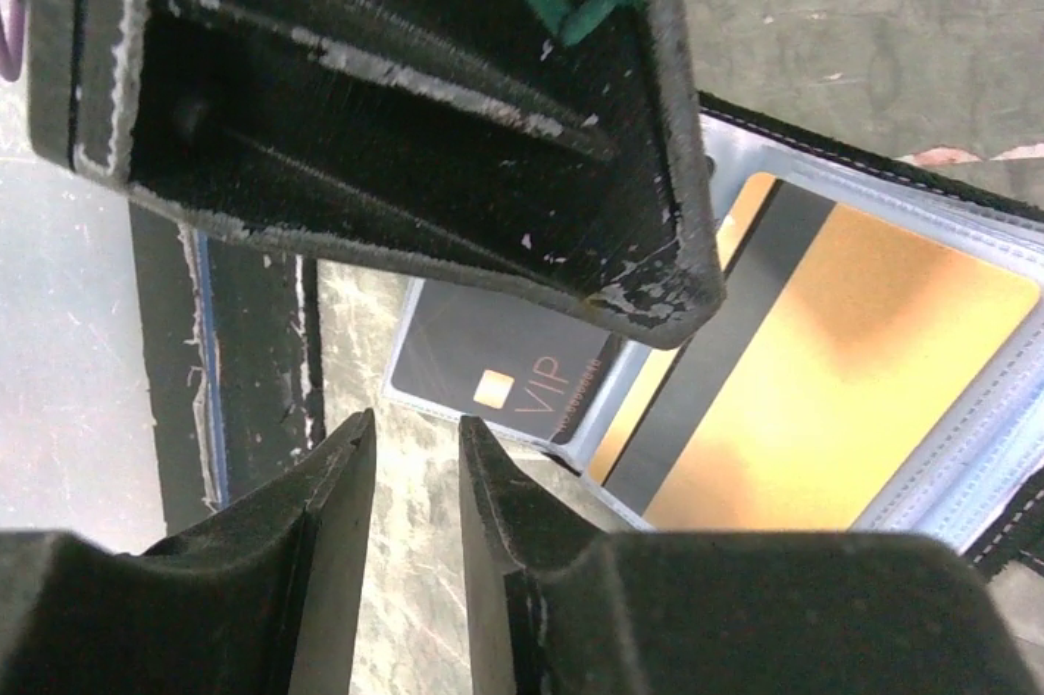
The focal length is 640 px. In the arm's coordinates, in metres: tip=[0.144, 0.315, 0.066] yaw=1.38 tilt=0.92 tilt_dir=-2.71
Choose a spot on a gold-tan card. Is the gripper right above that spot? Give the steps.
Gold-tan card: pixel (775, 418)
Where the gripper would land: (491, 401)
Offset right in the image ≈ 0.069 m
Offset up in the image ≈ 0.006 m (as if seen from straight overhead; perspective puts the point's pixel below the landing spot)
Image right, in the arm's axes = (cos(yaw), sin(yaw)) = (cos(1.38), sin(1.38)) = (0.190, 0.982)
Image up, in the arm's axes = (-sin(yaw), cos(yaw)) = (-0.982, 0.190)
Move = offset right × image right + offset up × image up = 0.069 × (0.190, 0.982) + 0.006 × (-0.982, 0.190) = (0.007, 0.069) m
New position = tip + move = (0.144, 0.315) + (0.007, 0.069) = (0.151, 0.384) m
Distance to move = √(0.007² + 0.069²) = 0.069 m
Lined up (within 0.02 m)? 0.069 ≥ 0.02, so no
